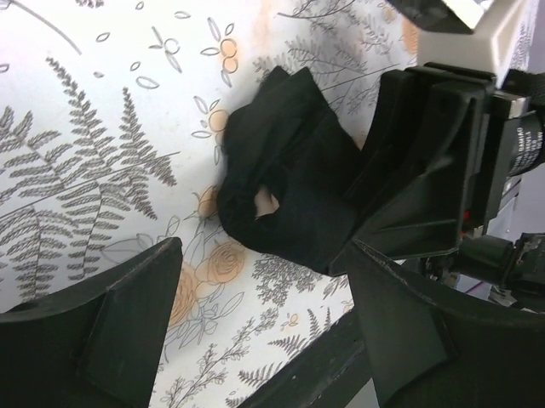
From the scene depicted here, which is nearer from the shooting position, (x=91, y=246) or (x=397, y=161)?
(x=91, y=246)

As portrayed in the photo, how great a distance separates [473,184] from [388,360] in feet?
0.43

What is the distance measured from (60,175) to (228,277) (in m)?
0.11

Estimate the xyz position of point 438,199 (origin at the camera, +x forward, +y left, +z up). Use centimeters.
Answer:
(19.4, -10.1, 0.5)

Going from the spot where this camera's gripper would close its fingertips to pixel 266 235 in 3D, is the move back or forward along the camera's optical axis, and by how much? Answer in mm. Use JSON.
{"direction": "forward", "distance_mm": 31}

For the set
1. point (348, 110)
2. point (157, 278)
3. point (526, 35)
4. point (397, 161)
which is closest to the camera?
point (157, 278)

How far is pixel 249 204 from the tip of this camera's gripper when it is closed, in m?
0.04

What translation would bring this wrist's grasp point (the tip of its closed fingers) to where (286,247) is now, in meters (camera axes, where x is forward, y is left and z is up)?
(0.035, -0.013, -0.004)

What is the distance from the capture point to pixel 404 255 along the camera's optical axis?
20.8cm

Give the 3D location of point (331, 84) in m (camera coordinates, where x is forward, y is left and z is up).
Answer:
(0.227, -0.045, 0.084)

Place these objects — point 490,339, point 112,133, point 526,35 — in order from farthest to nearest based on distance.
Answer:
point 526,35
point 112,133
point 490,339

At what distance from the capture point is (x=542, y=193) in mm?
612

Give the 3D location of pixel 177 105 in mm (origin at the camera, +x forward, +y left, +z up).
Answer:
(159, 42, 48)

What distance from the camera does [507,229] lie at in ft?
2.17

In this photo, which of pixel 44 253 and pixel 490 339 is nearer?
pixel 490 339

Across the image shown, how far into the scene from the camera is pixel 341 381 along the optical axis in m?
0.33

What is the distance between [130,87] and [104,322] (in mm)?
103

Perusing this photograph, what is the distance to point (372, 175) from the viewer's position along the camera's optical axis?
20.6 cm

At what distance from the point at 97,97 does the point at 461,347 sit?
14.7 cm

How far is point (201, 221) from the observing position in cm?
18.2

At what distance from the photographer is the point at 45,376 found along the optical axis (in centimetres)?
6.2

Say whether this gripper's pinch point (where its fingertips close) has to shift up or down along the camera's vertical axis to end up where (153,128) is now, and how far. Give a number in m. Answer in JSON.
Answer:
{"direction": "up", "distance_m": 0.054}

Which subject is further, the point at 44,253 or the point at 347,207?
the point at 347,207

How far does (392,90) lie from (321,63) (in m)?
0.05

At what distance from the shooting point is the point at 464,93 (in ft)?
0.50

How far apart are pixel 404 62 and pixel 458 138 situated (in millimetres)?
147

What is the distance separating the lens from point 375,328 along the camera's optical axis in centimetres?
11.0
